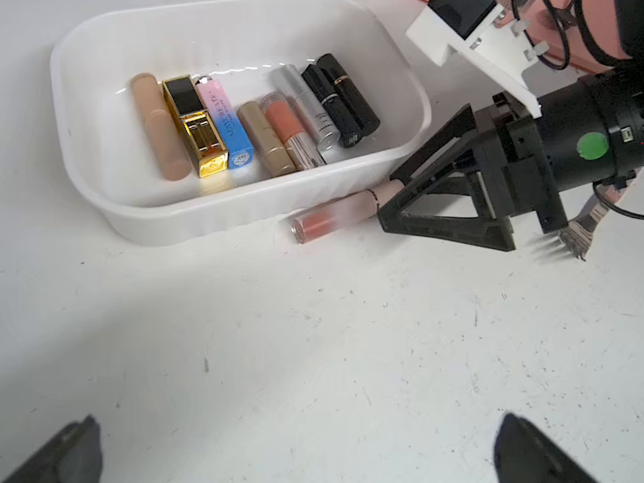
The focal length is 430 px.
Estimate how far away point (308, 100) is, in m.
0.359
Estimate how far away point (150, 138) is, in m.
0.319
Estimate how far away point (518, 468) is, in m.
0.087
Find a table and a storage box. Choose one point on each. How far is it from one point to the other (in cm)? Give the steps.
Table: at (290, 384), depth ≈ 26.3 cm
Storage box: at (224, 210), depth ≈ 27.2 cm
Difference across the image ≈ 10.8 cm
Depth difference = 27.2 - 26.3 = 0.9 cm
Total distance = √(difference across the image² + depth difference²) = √(10.8² + 0.9²) = 10.8 cm
